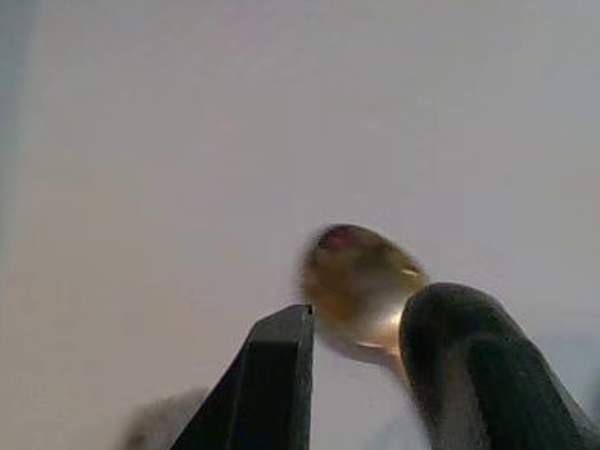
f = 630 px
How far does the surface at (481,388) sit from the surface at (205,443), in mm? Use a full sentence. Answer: The surface at (205,443) and the surface at (481,388) are 31 mm apart.
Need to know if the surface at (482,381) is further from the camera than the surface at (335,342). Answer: nope
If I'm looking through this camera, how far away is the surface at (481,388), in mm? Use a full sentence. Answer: The distance from the camera to the surface at (481,388) comes out to 70 mm.
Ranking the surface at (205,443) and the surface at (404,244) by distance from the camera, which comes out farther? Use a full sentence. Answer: Between the surface at (205,443) and the surface at (404,244), the one lying at greater depth is the surface at (404,244).
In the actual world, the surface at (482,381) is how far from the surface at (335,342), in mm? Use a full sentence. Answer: The vector from the surface at (482,381) to the surface at (335,342) has a length of 153 mm.
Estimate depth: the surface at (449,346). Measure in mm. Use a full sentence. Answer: The distance from the camera to the surface at (449,346) is 82 mm.
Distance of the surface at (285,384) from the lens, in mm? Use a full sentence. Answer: The surface at (285,384) lies at roughly 74 mm from the camera.
